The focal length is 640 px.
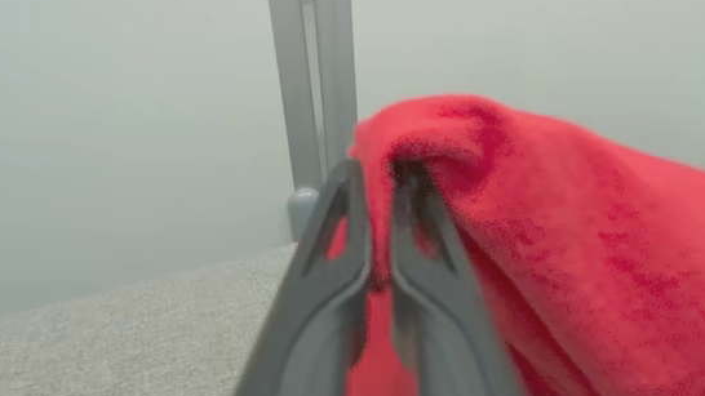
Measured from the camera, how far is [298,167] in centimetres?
69.2

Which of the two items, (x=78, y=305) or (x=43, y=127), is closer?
(x=78, y=305)

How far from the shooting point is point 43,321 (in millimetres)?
358

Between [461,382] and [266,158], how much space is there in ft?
2.034

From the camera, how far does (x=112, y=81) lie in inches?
23.13

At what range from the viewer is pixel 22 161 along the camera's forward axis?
1.963 feet

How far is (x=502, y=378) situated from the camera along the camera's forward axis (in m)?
0.068

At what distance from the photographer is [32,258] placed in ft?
2.136

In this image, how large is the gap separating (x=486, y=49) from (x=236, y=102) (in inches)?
10.82

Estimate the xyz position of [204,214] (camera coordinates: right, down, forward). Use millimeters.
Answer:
(-158, 15, 686)

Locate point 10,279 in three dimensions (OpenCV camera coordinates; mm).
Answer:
(-349, 82, 655)

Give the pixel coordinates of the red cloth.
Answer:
(633, 321)

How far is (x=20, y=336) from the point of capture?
0.347m

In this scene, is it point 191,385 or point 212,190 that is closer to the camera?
point 191,385

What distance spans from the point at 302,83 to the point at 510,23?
23.6 cm

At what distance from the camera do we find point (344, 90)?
2.151ft

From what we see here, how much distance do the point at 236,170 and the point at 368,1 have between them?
8.84 inches

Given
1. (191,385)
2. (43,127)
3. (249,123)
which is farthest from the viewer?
(249,123)
